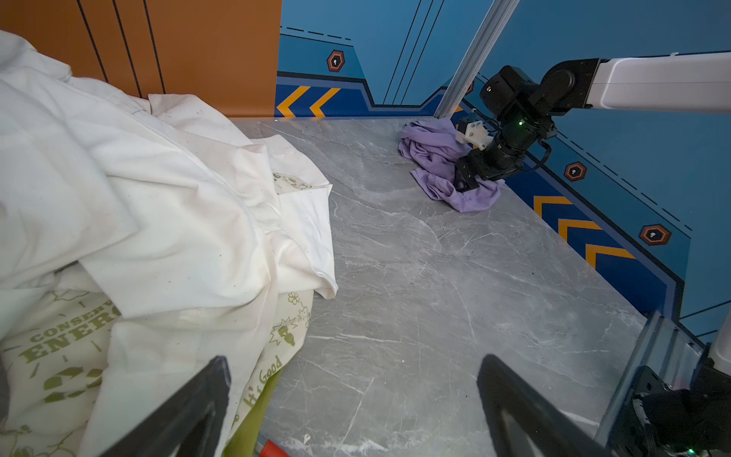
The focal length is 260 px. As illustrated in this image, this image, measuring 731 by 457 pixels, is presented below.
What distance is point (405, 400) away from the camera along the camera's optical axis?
30.0 centimetres

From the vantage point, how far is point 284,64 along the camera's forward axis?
52.9 cm

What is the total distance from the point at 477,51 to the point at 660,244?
634mm

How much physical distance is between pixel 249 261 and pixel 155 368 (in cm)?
10.9

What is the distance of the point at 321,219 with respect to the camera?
1.299ft

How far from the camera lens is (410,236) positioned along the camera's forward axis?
18.51 inches

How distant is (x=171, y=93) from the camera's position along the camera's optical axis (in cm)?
42.5

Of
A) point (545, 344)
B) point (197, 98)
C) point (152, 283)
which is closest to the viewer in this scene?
point (152, 283)

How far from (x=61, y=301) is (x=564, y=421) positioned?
1.079 feet

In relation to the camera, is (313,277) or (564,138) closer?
(313,277)

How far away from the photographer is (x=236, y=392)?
0.226 m

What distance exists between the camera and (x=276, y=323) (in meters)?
0.271

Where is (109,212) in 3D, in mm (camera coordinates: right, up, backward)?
(-200, 9, -206)

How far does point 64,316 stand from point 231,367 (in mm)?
132

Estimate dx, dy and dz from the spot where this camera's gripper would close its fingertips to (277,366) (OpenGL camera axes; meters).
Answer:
(-0.081, -0.085, -0.168)

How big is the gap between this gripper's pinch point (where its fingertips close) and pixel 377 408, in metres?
0.239

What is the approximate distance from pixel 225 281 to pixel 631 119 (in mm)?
828

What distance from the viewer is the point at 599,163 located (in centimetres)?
60.7

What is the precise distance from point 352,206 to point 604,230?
2.079 ft

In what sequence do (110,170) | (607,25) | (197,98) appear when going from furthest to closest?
(607,25), (197,98), (110,170)

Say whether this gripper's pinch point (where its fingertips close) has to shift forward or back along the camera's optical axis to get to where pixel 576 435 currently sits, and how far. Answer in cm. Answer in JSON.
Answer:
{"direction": "back", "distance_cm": 3.4}

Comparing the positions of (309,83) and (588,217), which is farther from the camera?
(588,217)

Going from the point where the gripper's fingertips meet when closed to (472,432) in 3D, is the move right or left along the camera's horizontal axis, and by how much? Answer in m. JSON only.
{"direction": "right", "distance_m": 0.137}

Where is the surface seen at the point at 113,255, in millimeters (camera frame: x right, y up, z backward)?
(-201, -24, -210)

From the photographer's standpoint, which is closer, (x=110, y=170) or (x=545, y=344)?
(x=110, y=170)

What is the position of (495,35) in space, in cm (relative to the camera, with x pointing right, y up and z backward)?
(39.2, 49.9, -72.4)

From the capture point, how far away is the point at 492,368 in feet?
0.290
